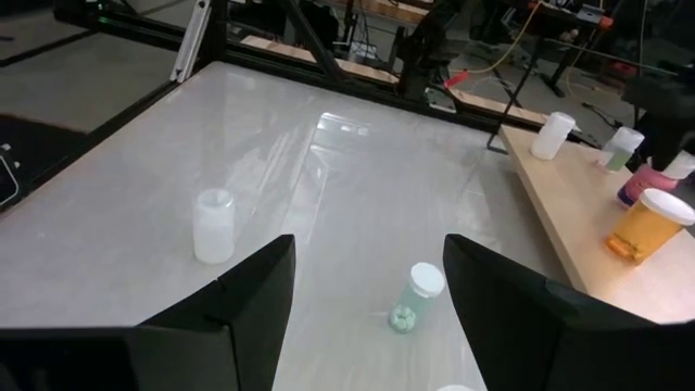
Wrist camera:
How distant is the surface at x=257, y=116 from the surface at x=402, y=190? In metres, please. around 0.231 m
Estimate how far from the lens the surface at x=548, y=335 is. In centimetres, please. around 6.3 cm
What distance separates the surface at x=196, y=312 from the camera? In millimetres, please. around 62 mm
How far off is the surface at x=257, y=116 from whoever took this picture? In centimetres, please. around 50.5 cm
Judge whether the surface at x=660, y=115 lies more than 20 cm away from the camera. yes
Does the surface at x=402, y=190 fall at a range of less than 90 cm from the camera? yes
